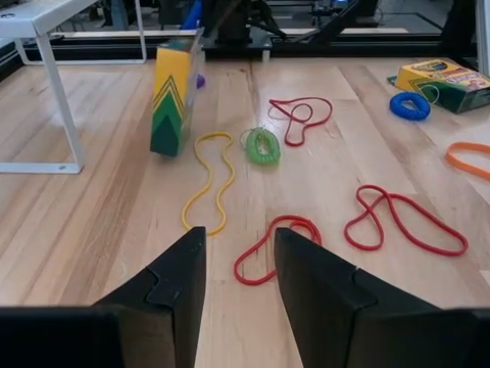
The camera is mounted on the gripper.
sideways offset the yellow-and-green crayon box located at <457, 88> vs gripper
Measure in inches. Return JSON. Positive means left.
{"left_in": -11.0}

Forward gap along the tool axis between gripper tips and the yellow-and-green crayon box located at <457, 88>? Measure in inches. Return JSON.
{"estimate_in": 12.1}

